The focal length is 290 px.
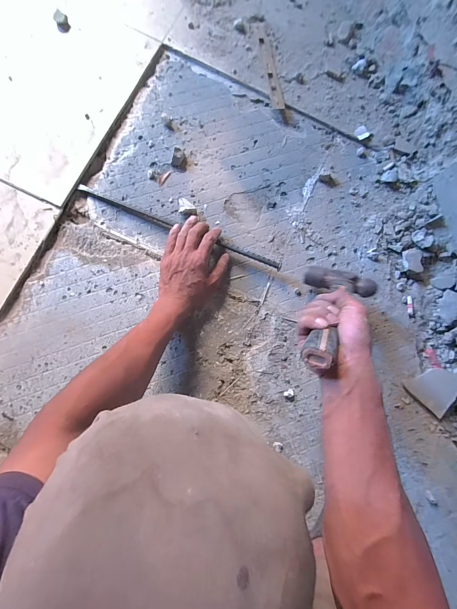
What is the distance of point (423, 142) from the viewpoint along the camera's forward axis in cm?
58.2

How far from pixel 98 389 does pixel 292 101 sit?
24.95 inches

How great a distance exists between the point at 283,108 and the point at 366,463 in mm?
626

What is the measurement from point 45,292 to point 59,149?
0.262 m

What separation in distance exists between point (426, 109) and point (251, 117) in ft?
1.101

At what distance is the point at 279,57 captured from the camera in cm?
60.0

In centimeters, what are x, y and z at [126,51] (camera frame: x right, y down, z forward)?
(-19.9, -49.5, 57.3)

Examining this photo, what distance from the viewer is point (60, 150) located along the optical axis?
1.740 feet

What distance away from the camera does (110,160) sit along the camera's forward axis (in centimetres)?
54.6

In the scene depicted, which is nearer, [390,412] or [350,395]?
[350,395]

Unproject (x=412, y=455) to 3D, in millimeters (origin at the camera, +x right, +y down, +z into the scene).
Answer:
(328, 269, 524)

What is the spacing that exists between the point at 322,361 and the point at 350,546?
168 millimetres

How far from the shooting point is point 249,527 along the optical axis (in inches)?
3.93

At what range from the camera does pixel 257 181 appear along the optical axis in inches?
22.51

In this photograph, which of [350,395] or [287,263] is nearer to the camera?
[350,395]

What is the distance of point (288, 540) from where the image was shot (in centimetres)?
10.5

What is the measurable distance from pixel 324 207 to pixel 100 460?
1.901ft

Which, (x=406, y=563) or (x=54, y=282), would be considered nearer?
(x=406, y=563)

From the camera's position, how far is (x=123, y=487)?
104 mm

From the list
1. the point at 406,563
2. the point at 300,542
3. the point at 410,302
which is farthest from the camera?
the point at 410,302

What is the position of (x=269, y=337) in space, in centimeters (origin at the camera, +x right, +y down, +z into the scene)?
(7.4, 6.0, 53.3)

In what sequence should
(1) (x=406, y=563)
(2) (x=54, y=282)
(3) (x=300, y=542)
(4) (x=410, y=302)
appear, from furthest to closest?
(4) (x=410, y=302) > (2) (x=54, y=282) > (1) (x=406, y=563) > (3) (x=300, y=542)

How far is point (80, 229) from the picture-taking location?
0.527m
